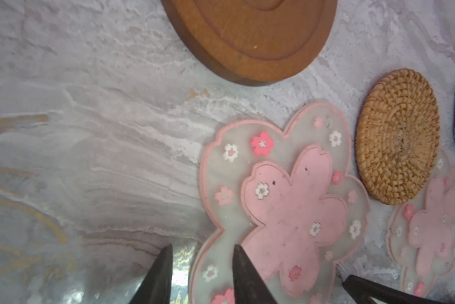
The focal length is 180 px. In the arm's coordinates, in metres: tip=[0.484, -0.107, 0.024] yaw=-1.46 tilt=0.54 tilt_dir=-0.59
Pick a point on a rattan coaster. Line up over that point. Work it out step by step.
Rattan coaster: at (399, 120)
Spot straight below the gripper: (199, 247)
Error right in the picture ≈ 0.174 m
Error up in the picture ≈ 0.070 m
Picture right, in the arm's axes = (cos(yaw), sin(yaw)) = (cos(-1.46), sin(-1.46)) = (0.111, -0.994)
Picture up, in the arm's axes = (-sin(yaw), cos(yaw)) = (0.994, 0.111)
Move = error right * picture right + error up * picture up = 0.174 * (0.111, -0.994) + 0.070 * (0.994, 0.111) = (0.089, -0.165) m
Goal = tip + move = (0.484, -0.107) + (0.089, -0.165) = (0.573, -0.272) m
Distance to move = sqrt(0.089^2 + (-0.165)^2) = 0.187 m
Lined up before moving (within 0.02 m)? 0.187 >= 0.02, so no
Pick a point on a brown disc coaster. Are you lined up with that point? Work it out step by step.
Brown disc coaster: at (256, 35)
Spot straight below the gripper: (199, 247)
Error right in the picture ≈ 0.029 m
Error up in the picture ≈ 0.107 m
Picture right, in the arm's axes = (cos(yaw), sin(yaw)) = (cos(-1.46), sin(-1.46)) = (0.111, -0.994)
Picture up, in the arm's axes = (-sin(yaw), cos(yaw)) = (0.994, 0.111)
Move = error right * picture right + error up * picture up = 0.029 * (0.111, -0.994) + 0.107 * (0.994, 0.111) = (0.110, -0.017) m
Goal = tip + move = (0.484, -0.107) + (0.110, -0.017) = (0.594, -0.124) m
Distance to move = sqrt(0.110^2 + (-0.017)^2) = 0.111 m
Lined up (within 0.02 m)? 0.111 >= 0.02, so no
